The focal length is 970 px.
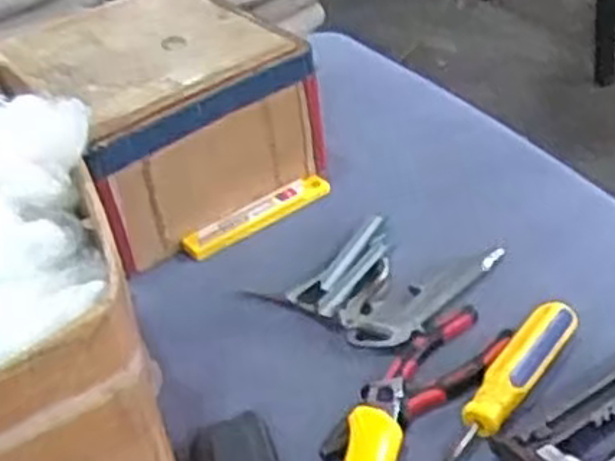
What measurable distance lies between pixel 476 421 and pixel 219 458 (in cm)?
15.8

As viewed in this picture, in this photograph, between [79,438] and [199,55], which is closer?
[79,438]

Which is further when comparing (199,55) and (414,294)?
(199,55)

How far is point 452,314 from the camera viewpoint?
2.251 ft

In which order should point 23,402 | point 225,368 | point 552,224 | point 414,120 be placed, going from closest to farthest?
point 23,402
point 225,368
point 552,224
point 414,120

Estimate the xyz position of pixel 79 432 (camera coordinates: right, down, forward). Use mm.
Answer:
(-106, 95, 467)

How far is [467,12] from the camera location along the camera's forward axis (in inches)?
113.05

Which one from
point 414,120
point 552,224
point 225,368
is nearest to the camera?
point 225,368

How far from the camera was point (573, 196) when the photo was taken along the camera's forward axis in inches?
31.71

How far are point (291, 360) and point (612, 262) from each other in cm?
25.7

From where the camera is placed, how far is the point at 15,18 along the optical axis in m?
1.613

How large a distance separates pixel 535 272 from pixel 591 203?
10.9cm

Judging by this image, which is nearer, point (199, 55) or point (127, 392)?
point (127, 392)

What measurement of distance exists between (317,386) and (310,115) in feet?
0.872

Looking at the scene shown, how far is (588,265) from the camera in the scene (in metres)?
0.731

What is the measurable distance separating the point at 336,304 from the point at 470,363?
0.110m

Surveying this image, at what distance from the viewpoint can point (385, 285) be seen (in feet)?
2.352

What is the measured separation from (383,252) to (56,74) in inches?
11.97

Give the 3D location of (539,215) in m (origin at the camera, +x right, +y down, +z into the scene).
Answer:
(0.188, -0.012, 0.782)

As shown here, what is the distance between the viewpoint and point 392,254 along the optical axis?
2.458 ft

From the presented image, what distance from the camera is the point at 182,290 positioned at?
0.742 metres

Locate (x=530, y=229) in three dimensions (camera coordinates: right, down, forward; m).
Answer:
(0.176, -0.001, 0.763)

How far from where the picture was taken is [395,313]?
0.695m
